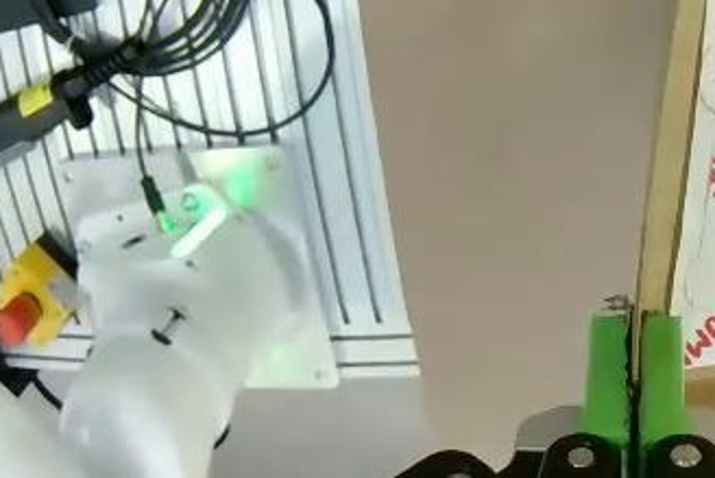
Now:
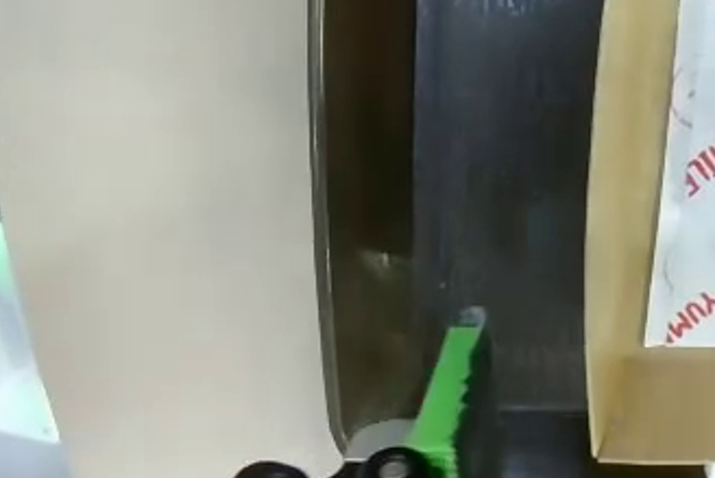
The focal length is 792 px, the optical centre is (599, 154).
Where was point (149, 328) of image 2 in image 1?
[555, 198]
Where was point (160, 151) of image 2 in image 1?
[588, 4]
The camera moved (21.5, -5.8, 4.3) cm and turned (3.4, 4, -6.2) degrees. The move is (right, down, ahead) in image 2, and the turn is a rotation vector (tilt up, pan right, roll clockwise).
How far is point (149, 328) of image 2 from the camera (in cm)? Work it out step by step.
In image 1: (555, 198)
Lens distortion: too large to triangulate
Depth by eye ≈ 42.8 cm
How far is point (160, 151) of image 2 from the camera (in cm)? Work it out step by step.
In image 1: (588, 4)
Lens distortion: too large to triangulate
Depth by eye ≈ 39.4 cm
